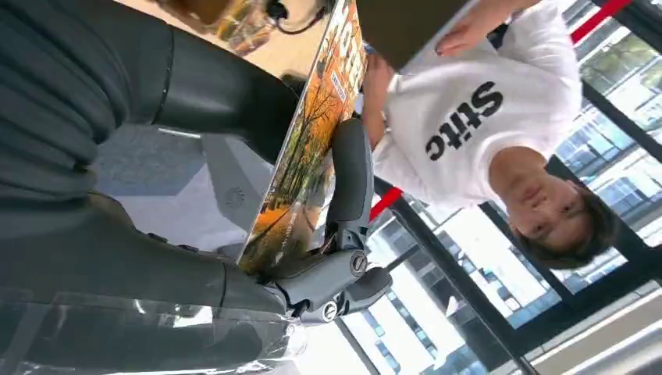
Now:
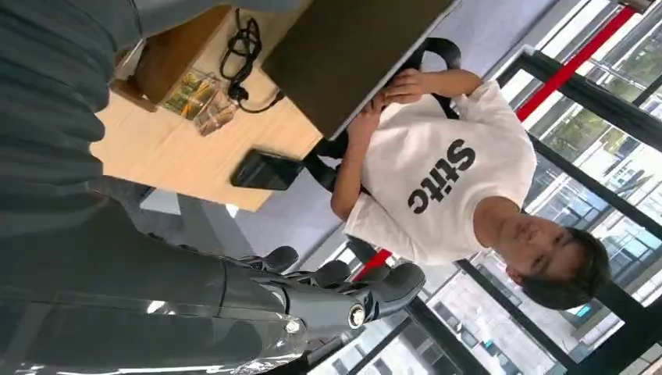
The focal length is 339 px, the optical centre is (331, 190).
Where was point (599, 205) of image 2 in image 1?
[622, 143]
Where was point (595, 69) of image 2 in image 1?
out of view
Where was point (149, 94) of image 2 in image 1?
[198, 11]
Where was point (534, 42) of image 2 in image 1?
out of view
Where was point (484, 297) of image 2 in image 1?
[489, 228]
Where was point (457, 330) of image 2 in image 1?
[458, 258]
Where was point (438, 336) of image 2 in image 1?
[440, 261]
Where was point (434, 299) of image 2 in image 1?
[440, 229]
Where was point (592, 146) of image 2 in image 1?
[629, 79]
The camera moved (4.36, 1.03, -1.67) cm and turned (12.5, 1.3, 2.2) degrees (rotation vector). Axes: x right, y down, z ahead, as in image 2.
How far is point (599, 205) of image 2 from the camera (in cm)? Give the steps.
In image 1: (622, 143)
Lens distortion: small
With the camera's turn undone = (622, 143) rotated by (-12.5, -1.3, -2.2) degrees = (606, 207)
Parallax in x = 606 - 599 = 7 px, too small to triangulate
Depth ≈ 302.3 cm
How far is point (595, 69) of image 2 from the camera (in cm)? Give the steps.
In image 1: out of view, so can't triangulate
Depth ≈ 298.2 cm
